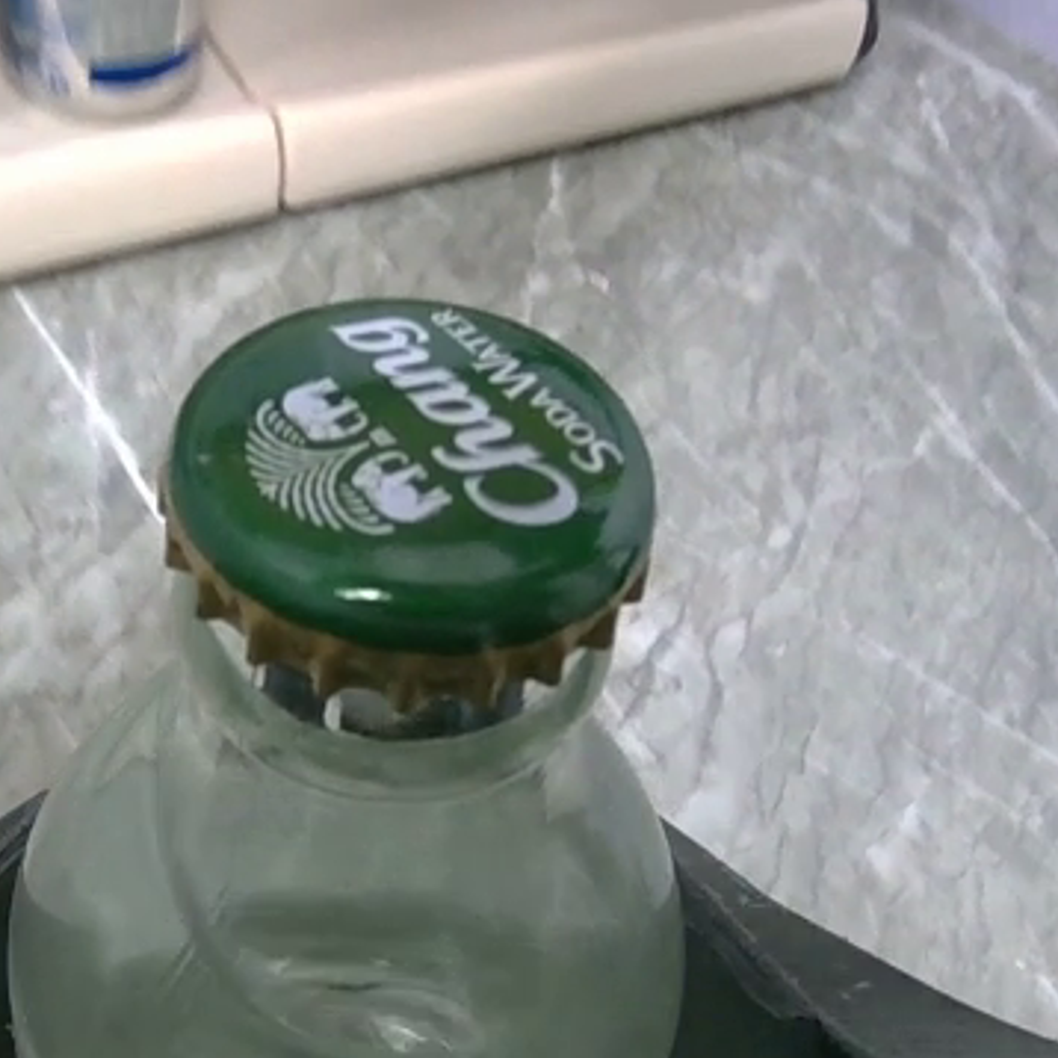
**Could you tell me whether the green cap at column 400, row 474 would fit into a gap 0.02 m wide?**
No.

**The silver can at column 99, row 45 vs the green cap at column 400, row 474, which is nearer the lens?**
The green cap.

